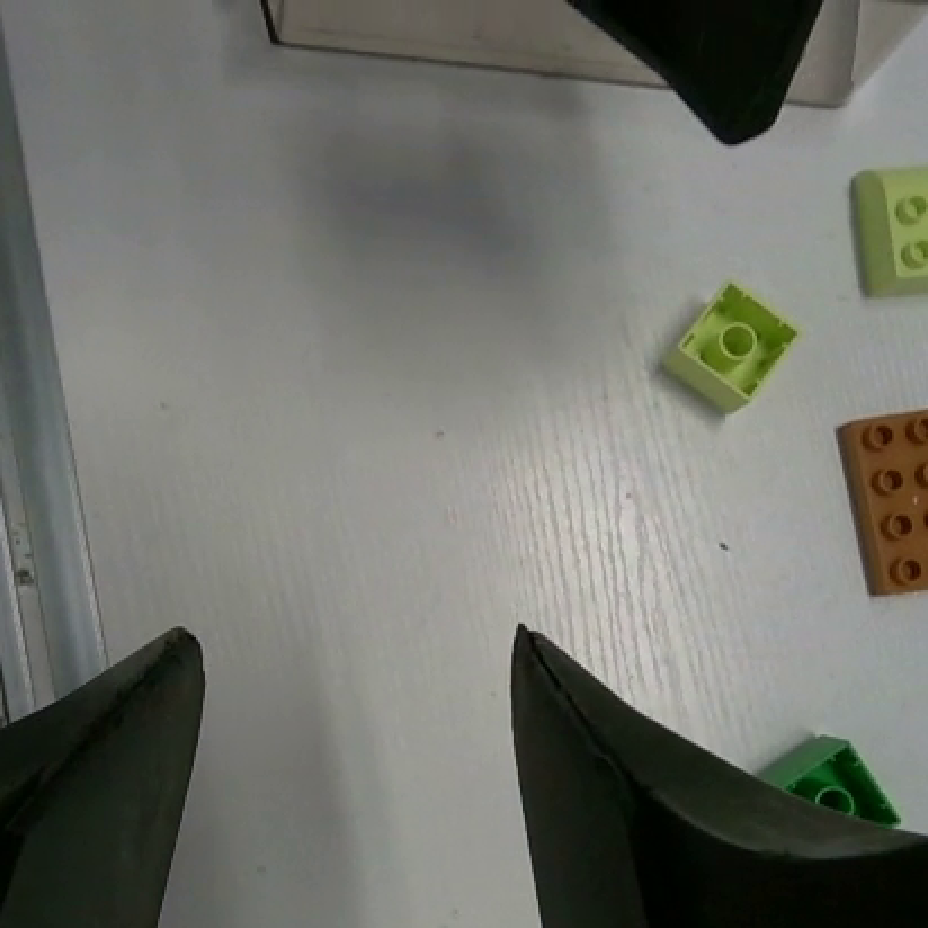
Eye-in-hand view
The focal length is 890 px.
Input: To push the green square brick located at <825, 771> out of the shot without it ever being centred, should the camera turn right or left?
Output: left
Input: To bring the green square brick located at <825, 771> and the gripper together by moving only the gripper, which way should it go in the camera view: left or right?
Output: right
Input: Which way does the orange-brown lego located at <895, 456> travel if it's shoved outward, away from the photo's middle, right or left?
Output: right
Input: In a top-to-bottom list of what's in the photo, would the green lego located at <920, 219> be placed ahead of the green square brick located at <825, 771>?
Output: yes
Input: Where, right or left, would the green lego located at <920, 219> be in a top-bottom flipped copy of the picture?
Output: right
